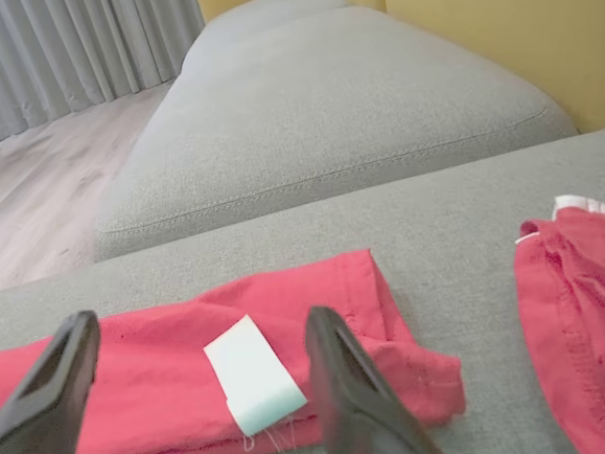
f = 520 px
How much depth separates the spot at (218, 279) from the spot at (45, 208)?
58.7 inches

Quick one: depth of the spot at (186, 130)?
29.0 inches

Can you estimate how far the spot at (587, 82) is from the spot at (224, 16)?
79.2 inches

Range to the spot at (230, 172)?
23.2 inches

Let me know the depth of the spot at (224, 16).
92.1 inches

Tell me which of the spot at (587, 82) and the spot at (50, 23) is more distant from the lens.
the spot at (50, 23)

